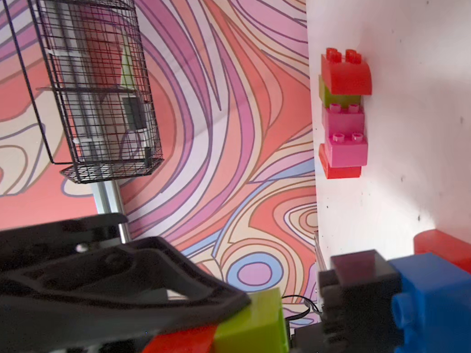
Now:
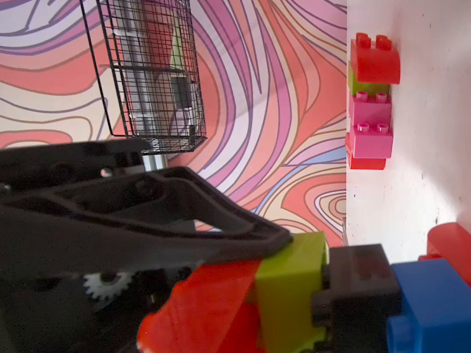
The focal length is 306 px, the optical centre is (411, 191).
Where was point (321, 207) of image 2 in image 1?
[291, 222]
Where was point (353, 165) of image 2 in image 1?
[329, 175]
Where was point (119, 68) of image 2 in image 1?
[58, 91]
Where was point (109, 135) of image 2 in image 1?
[49, 166]
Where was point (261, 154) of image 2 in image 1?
[224, 173]
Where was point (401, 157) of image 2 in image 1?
[377, 164]
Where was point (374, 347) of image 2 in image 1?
[382, 327]
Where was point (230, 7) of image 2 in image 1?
[182, 24]
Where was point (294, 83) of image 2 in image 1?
[256, 98]
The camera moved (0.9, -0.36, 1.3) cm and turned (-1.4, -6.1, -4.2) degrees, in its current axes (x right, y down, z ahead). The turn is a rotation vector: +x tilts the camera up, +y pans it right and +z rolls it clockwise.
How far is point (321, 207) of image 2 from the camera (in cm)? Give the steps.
In image 1: (291, 222)
Lens distortion: small
Corrected for the turn = (291, 222) rotated by (1.4, 6.1, 4.2) degrees = (326, 206)
Shift in x = 326 - 321 = 5 px, too small to triangulate
Estimated depth ≈ 74.3 cm
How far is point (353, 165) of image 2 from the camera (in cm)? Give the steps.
In image 1: (329, 175)
Lens distortion: small
Corrected for the turn = (329, 175) rotated by (1.4, 6.1, 4.2) degrees = (365, 163)
Shift in x = 365 - 353 = 12 px
Pixels from centre = 365 - 411 = -46 px
Depth = (focal length × move right - pixels from centre × move ahead) / shift = (306 × 0.9 - (-46) × 1.3) / 12 = (275.4 - (-59.8)) / 12 = 335.2 / 12 = 27.9 cm
